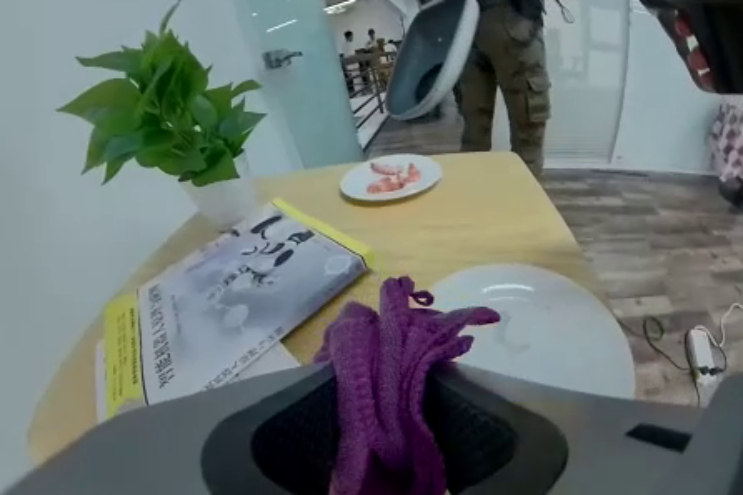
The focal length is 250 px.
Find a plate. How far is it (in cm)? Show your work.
Location: (388, 177)
Endpoints: (342, 178), (438, 178)
Size in the image = 438 − 342 = 96 px
Physical size ≈ 15.0 cm
Depth = focal length × physical size / size in the image = 250 × 15.0 / 96 = 39.1 cm
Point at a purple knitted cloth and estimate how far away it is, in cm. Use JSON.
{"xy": [382, 465], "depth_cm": 7.7}
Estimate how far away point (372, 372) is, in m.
0.093
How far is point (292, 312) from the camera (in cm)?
17.9
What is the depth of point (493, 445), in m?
0.057
